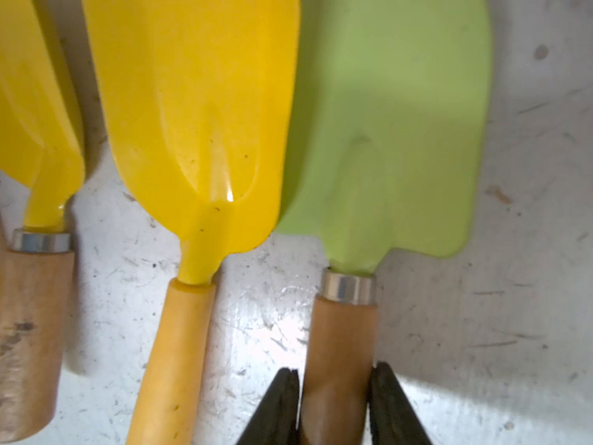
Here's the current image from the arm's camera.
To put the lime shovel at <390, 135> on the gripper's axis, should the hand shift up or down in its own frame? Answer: Up.
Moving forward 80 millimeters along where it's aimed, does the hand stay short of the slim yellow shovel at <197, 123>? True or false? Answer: False.
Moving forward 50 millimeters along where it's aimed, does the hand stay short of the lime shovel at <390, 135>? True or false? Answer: False.
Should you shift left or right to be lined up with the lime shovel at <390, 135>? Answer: right
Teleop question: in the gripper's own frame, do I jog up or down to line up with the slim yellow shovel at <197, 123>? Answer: Up.
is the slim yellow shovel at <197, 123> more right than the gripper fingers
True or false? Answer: False.
